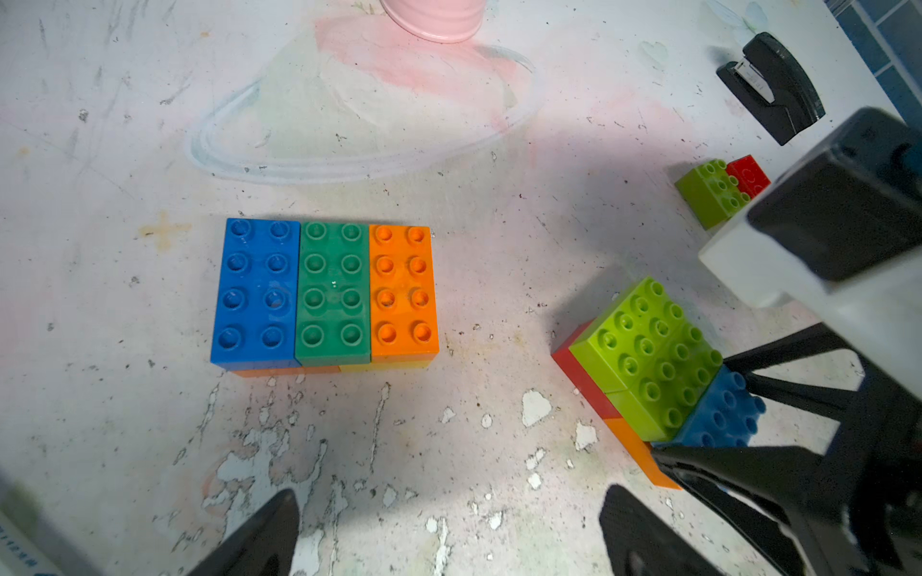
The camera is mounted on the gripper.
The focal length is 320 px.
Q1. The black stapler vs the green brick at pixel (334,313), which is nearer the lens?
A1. The green brick

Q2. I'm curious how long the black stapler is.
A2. 9.4cm

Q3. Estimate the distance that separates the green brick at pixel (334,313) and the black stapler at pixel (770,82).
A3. 46.4cm

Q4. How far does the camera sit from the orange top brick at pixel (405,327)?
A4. 15.3cm

